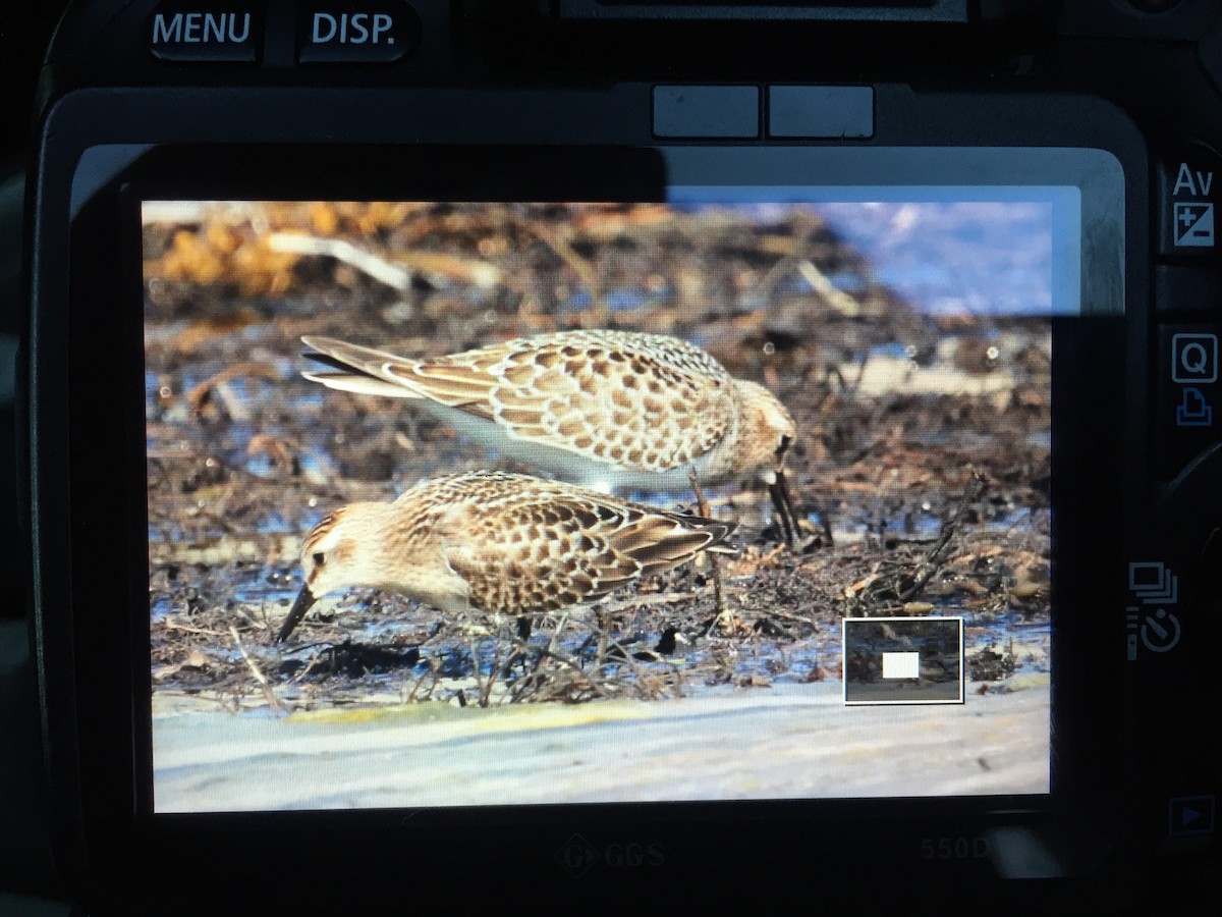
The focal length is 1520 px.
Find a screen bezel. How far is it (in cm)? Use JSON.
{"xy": [371, 183], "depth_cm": 10.4}
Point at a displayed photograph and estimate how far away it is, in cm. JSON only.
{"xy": [597, 496], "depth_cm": 10.7}
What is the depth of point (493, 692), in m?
0.105
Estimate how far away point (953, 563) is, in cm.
10.7
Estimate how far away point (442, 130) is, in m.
0.104
